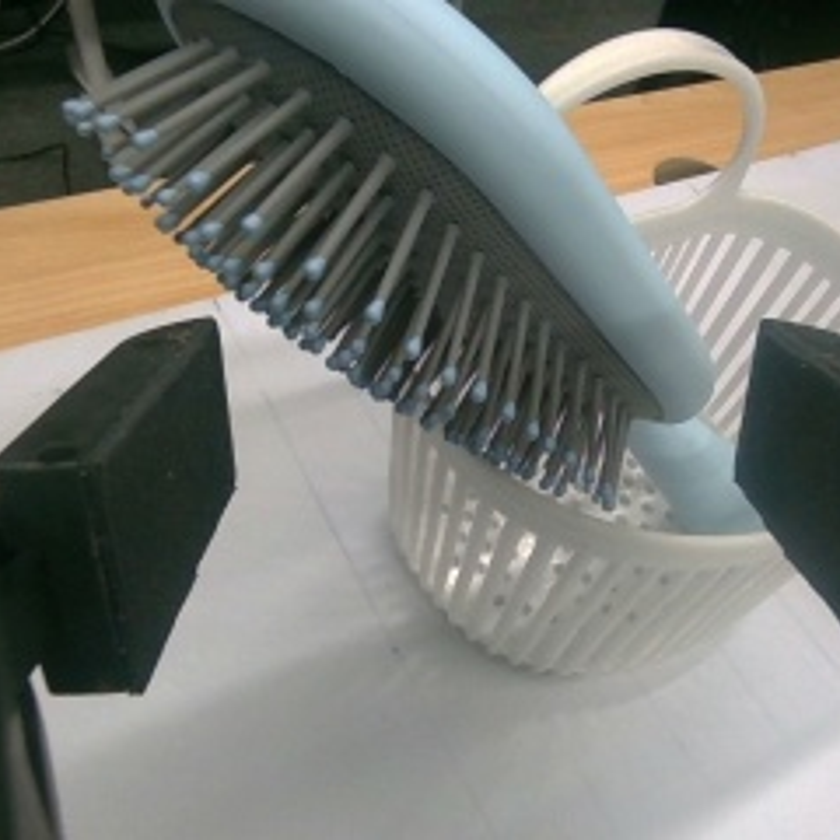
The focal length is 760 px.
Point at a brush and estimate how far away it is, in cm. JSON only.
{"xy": [341, 148], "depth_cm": 8.8}
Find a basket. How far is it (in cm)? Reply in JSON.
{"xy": [579, 586], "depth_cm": 17.1}
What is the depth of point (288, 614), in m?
0.22
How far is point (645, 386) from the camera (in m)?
0.12
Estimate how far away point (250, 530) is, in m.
0.23
